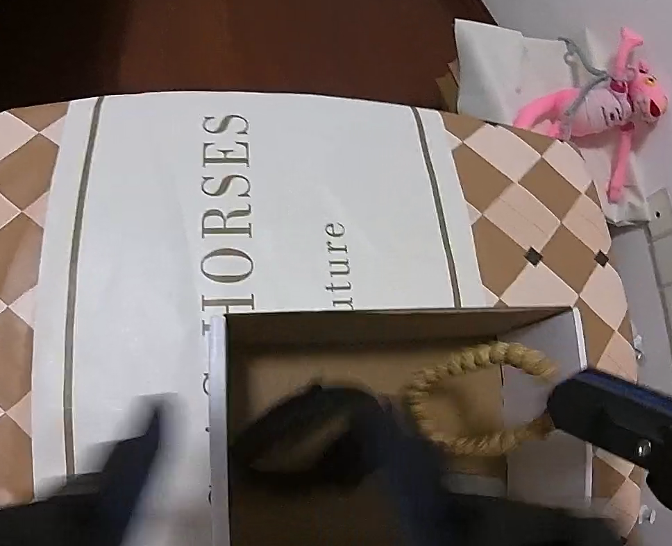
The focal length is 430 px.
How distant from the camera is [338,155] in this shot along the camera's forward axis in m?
0.271

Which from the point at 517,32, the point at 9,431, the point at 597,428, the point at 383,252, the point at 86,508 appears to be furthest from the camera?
the point at 517,32

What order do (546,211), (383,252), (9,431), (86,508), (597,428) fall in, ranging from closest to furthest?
1. (86,508)
2. (597,428)
3. (9,431)
4. (383,252)
5. (546,211)

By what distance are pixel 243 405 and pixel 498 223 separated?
21.1 cm

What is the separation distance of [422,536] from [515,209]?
0.885ft

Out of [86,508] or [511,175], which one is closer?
[86,508]

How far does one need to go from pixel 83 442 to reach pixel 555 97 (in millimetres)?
889

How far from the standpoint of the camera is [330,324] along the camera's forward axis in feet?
0.590

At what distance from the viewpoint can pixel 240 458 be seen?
0.187 metres

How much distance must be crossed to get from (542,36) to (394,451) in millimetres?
1123

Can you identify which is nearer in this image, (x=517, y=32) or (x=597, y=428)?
(x=597, y=428)

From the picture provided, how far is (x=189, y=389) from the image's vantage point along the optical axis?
0.666 ft

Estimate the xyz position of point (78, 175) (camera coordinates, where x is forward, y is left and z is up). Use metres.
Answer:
(0.220, 0.154, 0.062)

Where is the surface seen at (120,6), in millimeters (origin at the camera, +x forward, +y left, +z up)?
(816, 507, 684)

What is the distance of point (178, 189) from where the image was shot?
0.235 metres

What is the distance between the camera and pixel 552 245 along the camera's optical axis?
0.300m

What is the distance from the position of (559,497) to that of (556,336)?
8.8 cm

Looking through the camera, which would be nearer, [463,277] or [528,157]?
[463,277]

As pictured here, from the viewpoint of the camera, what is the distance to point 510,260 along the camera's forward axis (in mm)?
283

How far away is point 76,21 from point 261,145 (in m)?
0.943

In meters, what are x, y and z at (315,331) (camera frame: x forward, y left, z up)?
(0.191, 0.009, -0.027)

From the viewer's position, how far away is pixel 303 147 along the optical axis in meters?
0.266

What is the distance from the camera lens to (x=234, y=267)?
23.0cm
